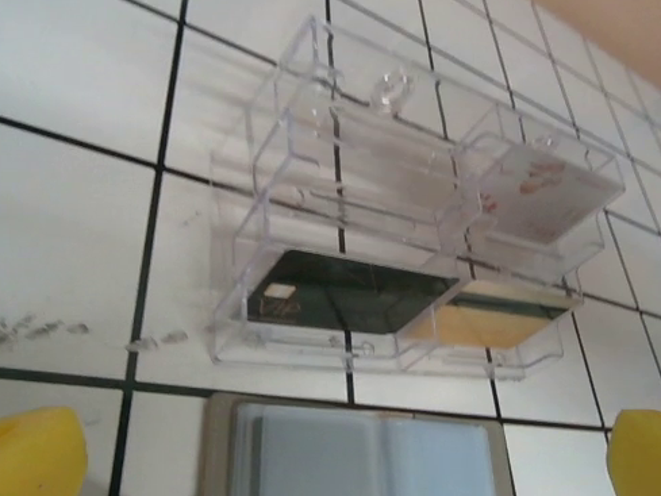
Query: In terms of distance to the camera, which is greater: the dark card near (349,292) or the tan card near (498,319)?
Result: The tan card.
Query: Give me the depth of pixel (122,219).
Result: 22.4 cm.
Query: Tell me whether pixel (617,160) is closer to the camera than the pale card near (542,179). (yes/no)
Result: No.
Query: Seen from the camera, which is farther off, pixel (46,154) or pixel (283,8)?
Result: Pixel (283,8).
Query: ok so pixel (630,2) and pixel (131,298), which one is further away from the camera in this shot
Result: Pixel (630,2).
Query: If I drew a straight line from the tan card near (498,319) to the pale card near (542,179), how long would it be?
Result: 7.7 cm.
